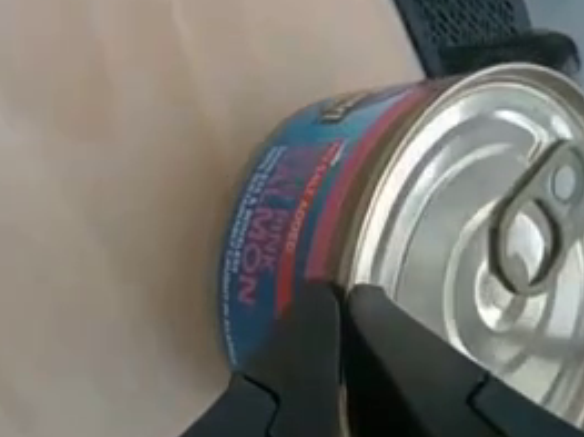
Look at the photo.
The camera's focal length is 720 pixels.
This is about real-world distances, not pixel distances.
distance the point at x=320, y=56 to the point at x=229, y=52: 1.1 in.
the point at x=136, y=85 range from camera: 5.9 in.
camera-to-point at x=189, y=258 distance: 6.3 in.
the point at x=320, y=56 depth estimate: 7.1 in.
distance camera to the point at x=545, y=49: 10.4 in.
